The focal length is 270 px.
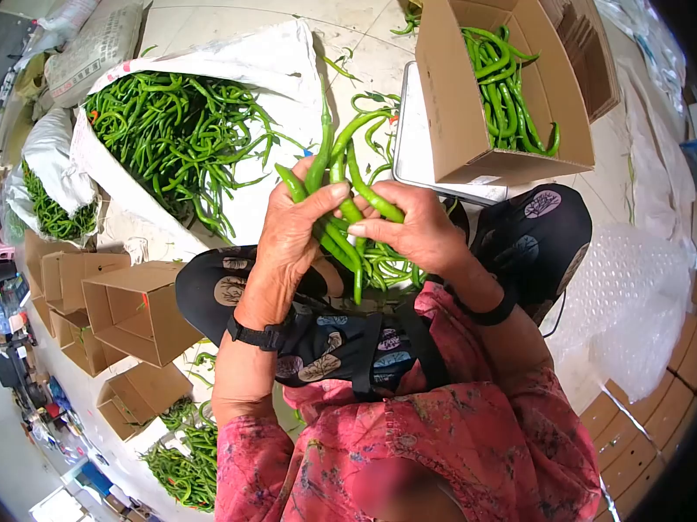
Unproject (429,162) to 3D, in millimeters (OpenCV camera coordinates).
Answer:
(190, -224, 568)

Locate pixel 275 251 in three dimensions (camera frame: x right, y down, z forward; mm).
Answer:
(-71, -9, 256)

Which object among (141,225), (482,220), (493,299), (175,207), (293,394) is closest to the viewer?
(493,299)

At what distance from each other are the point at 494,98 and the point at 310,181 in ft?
1.203

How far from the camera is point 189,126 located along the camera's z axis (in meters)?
0.657

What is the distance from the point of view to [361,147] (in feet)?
2.148

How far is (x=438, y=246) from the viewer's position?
0.239m

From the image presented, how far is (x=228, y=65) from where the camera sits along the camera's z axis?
0.466 metres

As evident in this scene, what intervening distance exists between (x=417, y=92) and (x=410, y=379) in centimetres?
60.5

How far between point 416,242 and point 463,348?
21.0 centimetres

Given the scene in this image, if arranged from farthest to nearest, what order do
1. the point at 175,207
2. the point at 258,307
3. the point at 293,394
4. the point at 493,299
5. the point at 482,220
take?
1. the point at 175,207
2. the point at 482,220
3. the point at 293,394
4. the point at 258,307
5. the point at 493,299

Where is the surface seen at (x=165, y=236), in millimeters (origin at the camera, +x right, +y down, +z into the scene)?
(-640, -78, 780)

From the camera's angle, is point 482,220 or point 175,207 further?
point 175,207

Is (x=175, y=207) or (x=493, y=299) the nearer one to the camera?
(x=493, y=299)

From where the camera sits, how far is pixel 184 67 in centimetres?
44.0

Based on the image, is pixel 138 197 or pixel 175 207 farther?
pixel 175 207

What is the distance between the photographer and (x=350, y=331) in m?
0.477

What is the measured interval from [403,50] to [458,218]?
1.702 feet

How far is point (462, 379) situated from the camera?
0.327 m

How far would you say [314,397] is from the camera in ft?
1.320

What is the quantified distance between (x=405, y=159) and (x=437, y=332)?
38.6 cm

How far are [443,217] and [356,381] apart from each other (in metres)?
0.242

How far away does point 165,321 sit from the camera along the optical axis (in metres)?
0.498
